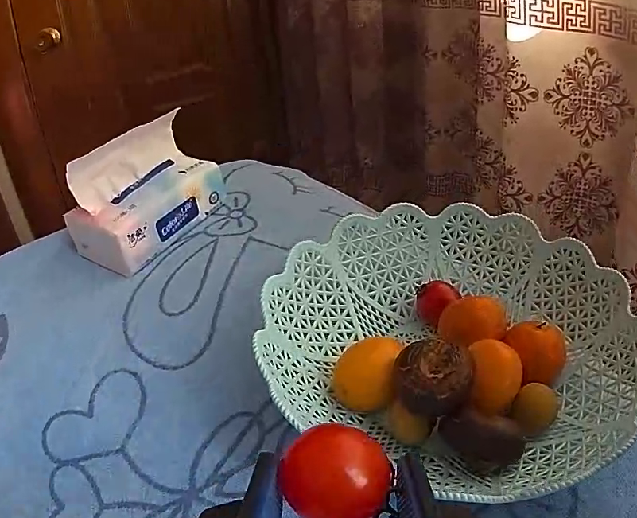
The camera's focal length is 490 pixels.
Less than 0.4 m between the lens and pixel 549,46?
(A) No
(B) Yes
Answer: (A)
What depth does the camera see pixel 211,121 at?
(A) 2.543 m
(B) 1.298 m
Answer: (B)
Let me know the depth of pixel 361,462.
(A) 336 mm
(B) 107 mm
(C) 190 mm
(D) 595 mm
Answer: (B)
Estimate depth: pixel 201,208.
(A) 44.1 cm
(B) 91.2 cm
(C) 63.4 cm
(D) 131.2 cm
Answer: (A)
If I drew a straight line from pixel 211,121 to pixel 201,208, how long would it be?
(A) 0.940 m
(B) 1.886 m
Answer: (A)
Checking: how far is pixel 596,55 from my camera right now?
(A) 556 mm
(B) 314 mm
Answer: (A)
